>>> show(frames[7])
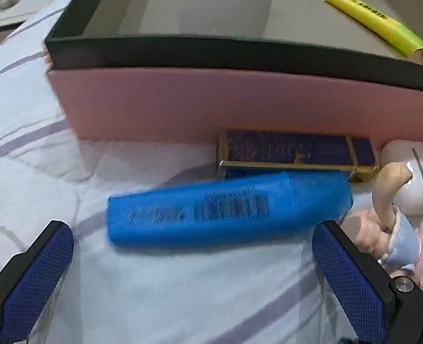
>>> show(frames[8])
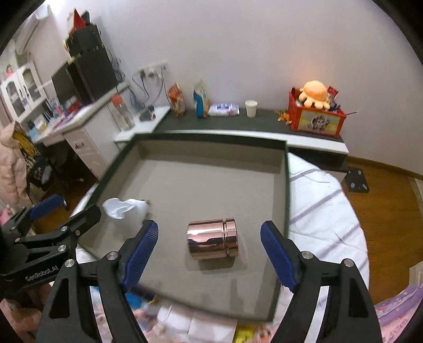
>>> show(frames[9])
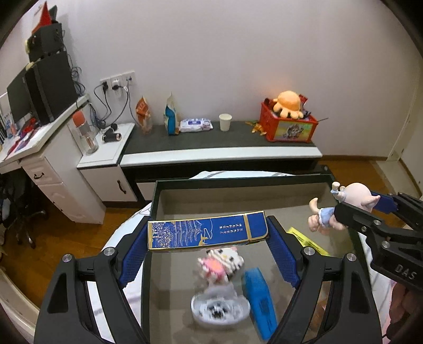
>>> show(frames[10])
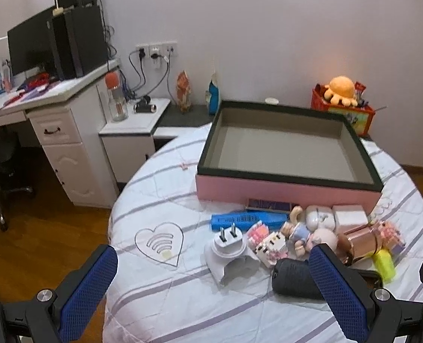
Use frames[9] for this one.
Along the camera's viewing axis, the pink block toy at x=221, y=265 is sixteen centimetres out.
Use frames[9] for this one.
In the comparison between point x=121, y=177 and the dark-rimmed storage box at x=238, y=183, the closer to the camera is the dark-rimmed storage box at x=238, y=183.
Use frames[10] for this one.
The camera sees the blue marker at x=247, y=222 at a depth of thirty centimetres.
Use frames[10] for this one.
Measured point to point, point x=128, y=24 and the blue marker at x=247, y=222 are one hundred thirty centimetres apart.
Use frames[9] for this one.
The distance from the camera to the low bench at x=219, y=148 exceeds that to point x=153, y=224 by seventy-five centimetres.
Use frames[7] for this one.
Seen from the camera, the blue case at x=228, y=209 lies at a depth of eleven centimetres.
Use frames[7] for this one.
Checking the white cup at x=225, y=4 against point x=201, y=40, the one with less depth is point x=201, y=40.
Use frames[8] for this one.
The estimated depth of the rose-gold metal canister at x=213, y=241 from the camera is sixteen centimetres.
